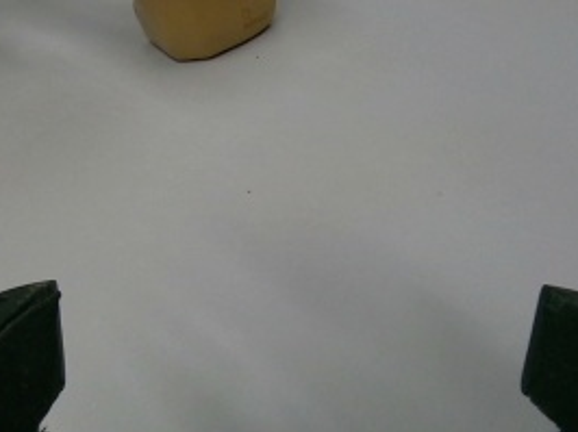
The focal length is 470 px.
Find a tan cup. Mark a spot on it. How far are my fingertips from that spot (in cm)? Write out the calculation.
Where the fingertips would meet: pixel (282, 287), depth ≈ 11.2 cm
Tan cup: pixel (196, 27), depth ≈ 26.3 cm
Forward = object depth - fingertip depth = 26.3 - 11.2 = 15.1 cm
Right of the fingertips ≈ -3.6 cm
Down from the fingertips ≈ -13.7 cm
Total distance = √(forward² + right² + down²) = √(15.1² + (-3.6)² + (-13.7)²) = 20.7 cm
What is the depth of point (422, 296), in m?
0.16
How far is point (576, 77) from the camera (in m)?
0.21
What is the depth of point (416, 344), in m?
0.15
